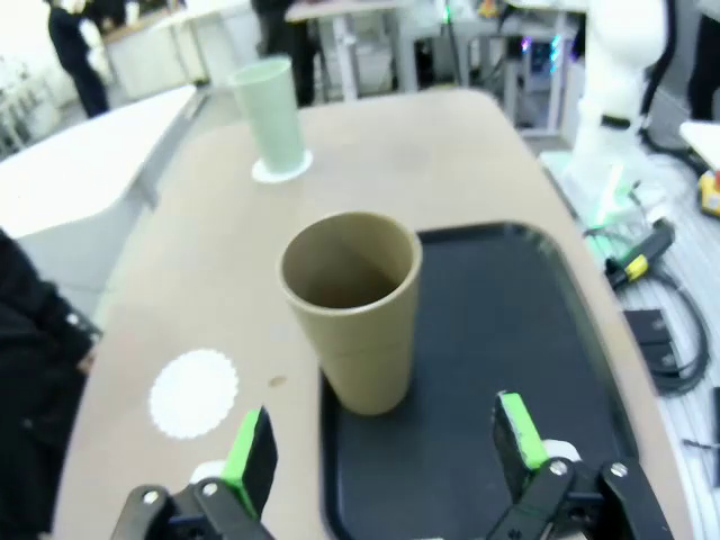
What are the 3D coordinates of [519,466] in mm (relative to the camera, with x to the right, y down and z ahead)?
(45, 53, 101)

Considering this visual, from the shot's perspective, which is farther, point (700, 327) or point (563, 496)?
point (700, 327)

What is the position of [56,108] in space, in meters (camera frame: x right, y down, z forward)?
(-3.990, -2.231, 4.040)

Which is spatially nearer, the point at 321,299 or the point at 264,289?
the point at 321,299

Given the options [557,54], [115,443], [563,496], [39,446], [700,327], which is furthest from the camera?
[557,54]

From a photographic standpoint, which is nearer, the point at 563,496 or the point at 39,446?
the point at 563,496

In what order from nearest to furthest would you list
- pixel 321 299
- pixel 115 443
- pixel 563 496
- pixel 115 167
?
pixel 563 496
pixel 321 299
pixel 115 443
pixel 115 167

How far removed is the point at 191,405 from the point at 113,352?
14.5cm

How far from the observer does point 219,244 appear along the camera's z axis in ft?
1.706

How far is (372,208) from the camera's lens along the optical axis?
0.524 meters

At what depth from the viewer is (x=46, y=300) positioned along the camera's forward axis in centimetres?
53.8

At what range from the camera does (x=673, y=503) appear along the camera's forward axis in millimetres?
231

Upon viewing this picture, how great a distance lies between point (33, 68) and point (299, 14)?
478.8cm

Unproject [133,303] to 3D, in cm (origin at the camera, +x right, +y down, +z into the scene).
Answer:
(-28.8, 3.3, 47.1)

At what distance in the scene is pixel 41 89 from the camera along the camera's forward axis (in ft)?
12.180

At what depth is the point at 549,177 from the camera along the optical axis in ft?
2.437

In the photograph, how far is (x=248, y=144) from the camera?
2.286ft

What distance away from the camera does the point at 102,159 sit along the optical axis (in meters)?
0.828

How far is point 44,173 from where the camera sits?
2.890 feet

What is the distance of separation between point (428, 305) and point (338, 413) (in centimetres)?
14.0

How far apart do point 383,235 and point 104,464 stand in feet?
1.150

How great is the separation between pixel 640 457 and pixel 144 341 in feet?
1.697

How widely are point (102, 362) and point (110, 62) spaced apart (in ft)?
13.764
